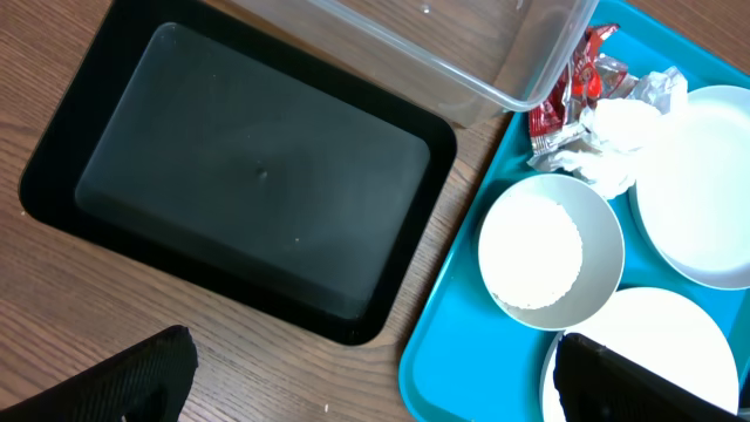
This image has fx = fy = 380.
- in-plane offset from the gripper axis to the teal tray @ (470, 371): Right by 8.2 cm and down by 19.5 cm
